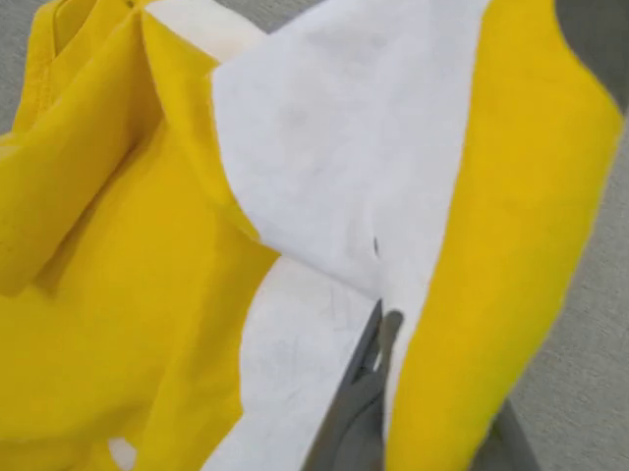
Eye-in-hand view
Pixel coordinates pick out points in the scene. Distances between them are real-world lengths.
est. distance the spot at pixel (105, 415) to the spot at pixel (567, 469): 17.3 cm
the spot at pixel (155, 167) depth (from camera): 15.7 cm
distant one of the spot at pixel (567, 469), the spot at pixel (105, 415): the spot at pixel (567, 469)
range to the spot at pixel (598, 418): 18.9 cm
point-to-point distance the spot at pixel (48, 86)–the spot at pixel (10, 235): 7.6 cm
